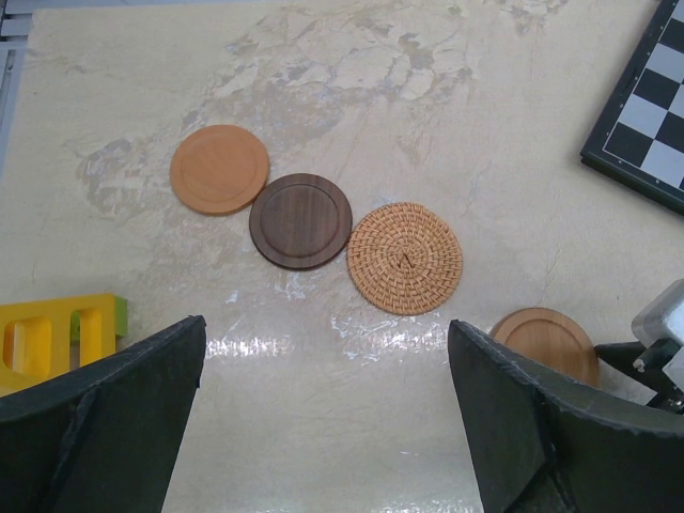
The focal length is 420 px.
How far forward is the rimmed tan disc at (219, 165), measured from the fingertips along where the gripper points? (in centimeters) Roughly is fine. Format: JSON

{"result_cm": 24}

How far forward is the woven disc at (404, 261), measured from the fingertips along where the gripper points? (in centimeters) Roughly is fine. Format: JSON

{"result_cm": 15}

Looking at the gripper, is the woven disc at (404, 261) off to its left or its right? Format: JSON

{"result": "right"}

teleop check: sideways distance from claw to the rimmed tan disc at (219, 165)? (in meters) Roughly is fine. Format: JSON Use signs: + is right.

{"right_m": -0.11}

